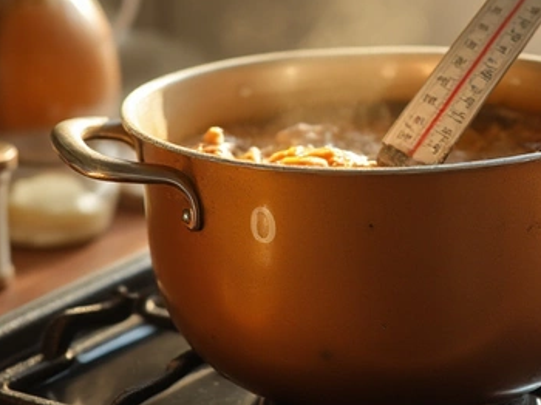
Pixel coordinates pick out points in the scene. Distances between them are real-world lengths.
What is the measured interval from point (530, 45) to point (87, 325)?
2.62 ft

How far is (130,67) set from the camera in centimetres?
159

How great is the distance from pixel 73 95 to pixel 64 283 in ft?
0.78

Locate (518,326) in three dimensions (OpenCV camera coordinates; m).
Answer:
(0.12, 0.06, 0.68)

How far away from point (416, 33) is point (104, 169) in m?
0.91

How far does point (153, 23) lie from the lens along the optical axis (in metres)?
1.81

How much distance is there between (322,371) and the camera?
27.3 inches

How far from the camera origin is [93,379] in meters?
0.89

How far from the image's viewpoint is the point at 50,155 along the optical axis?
1214mm

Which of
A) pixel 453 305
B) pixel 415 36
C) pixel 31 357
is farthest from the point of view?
pixel 415 36

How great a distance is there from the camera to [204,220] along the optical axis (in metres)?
0.70

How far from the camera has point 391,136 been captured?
0.80 metres

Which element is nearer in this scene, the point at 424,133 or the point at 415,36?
the point at 424,133

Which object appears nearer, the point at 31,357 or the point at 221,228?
the point at 221,228

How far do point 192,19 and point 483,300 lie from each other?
1.15 meters

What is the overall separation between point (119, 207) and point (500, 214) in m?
0.63

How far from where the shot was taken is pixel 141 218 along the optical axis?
3.96ft

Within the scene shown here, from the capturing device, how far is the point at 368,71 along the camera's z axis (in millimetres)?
914

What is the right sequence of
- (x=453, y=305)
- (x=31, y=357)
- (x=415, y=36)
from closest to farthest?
(x=453, y=305) < (x=31, y=357) < (x=415, y=36)

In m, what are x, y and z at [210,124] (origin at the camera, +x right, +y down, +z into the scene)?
(-0.04, -0.05, 0.89)

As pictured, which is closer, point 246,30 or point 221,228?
point 221,228

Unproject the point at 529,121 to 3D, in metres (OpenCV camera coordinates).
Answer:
(0.17, -0.05, 0.89)

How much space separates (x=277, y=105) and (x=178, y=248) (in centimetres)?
21
